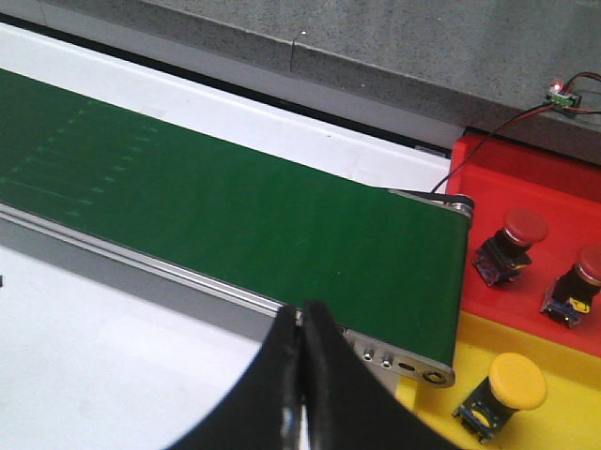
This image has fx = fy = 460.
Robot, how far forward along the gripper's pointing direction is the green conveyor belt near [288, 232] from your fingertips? 0.254 m.
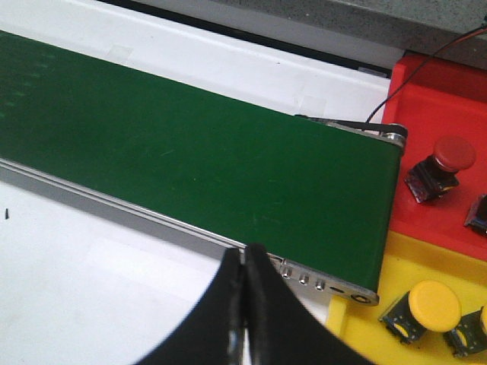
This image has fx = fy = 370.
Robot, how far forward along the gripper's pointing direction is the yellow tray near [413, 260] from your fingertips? 0.224 m.
